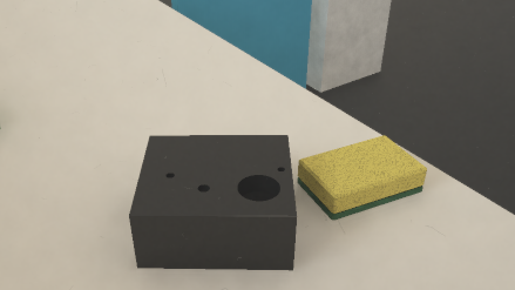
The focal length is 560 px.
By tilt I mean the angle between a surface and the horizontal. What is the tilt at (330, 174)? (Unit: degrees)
0 degrees
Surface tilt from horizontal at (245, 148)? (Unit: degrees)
0 degrees
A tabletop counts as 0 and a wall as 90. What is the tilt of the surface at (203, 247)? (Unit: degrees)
90 degrees
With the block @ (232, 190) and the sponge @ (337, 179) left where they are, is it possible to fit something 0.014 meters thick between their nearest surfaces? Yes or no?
No
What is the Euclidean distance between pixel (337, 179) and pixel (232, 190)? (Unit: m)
0.098 meters
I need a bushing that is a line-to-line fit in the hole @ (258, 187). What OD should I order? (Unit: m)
0.031 meters
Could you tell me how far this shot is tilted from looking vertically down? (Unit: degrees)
57 degrees
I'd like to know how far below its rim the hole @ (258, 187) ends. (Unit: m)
0.016 meters
